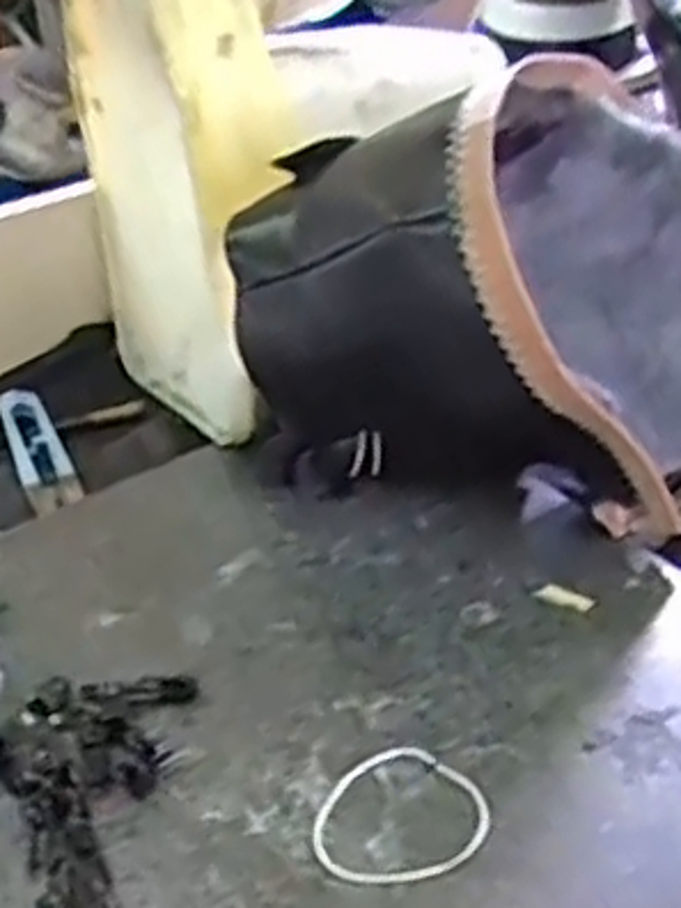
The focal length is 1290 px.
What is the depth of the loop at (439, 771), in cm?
40.9
